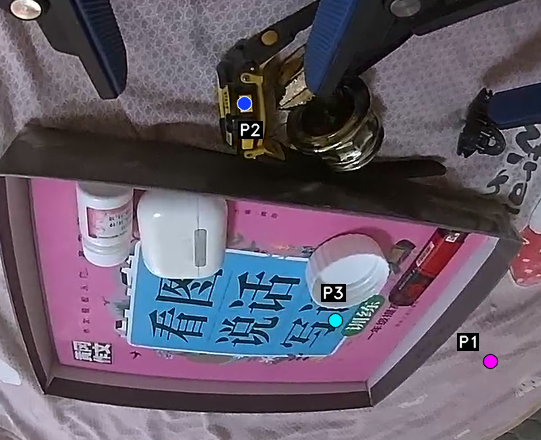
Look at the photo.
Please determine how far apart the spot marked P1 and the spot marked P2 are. approximately 41.8 cm
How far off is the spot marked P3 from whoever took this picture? approximately 30.6 cm
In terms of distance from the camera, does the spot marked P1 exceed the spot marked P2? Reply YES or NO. YES
